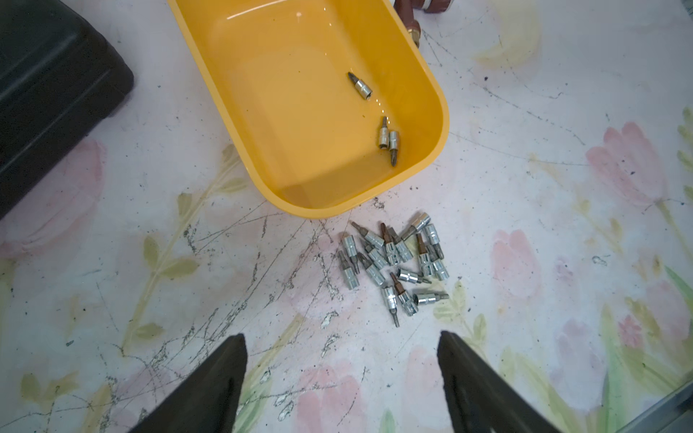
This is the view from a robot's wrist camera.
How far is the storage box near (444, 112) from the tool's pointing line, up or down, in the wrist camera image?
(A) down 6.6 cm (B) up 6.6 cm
(B)
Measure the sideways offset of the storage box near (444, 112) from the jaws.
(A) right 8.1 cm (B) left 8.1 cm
(A)
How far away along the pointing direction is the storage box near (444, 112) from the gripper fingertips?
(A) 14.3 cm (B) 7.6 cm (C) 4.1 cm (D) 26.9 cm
(A)
